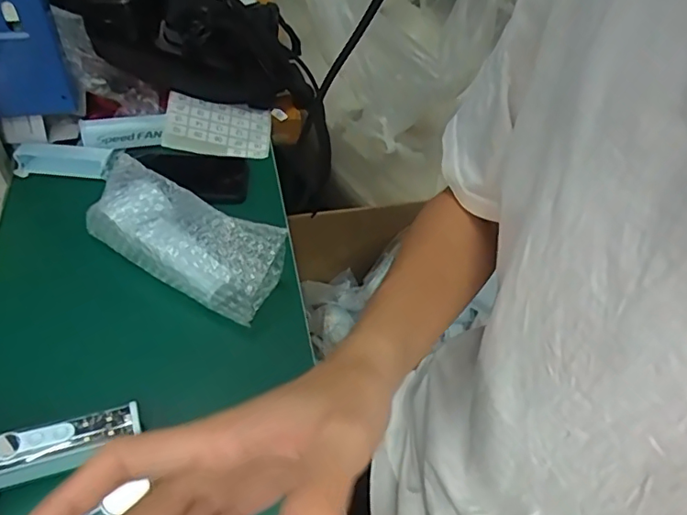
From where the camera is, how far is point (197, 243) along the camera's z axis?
48.0cm

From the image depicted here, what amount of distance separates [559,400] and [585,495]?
4.7cm

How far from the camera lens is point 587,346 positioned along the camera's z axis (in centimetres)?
25.9

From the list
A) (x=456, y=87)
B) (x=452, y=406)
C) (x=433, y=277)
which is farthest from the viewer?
(x=456, y=87)

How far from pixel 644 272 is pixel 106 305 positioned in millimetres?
524

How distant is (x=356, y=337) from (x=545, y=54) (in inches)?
7.40

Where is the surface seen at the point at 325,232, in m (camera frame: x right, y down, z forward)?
(-0.036, -0.050, 1.048)

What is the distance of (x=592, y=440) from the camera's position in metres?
0.267

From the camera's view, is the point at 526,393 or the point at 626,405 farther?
the point at 526,393

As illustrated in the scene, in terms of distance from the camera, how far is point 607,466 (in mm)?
258

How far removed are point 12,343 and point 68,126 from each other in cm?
26.3

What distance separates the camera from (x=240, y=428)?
216 mm

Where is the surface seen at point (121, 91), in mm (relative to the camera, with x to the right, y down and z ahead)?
(-255, -192, 611)

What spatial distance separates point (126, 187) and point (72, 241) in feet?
0.394

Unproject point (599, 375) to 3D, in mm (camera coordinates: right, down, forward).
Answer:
(122, 56, 254)

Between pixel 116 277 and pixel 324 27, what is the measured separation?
22.52 inches

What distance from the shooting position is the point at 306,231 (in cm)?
101.4

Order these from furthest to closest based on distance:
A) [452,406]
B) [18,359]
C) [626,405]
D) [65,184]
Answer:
1. [65,184]
2. [18,359]
3. [452,406]
4. [626,405]

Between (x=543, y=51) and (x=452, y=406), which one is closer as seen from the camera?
(x=543, y=51)

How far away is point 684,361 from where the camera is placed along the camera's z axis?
21.4cm

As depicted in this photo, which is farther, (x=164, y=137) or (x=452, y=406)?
(x=164, y=137)

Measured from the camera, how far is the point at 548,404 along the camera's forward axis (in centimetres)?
29.4

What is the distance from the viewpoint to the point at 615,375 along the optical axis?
244 millimetres
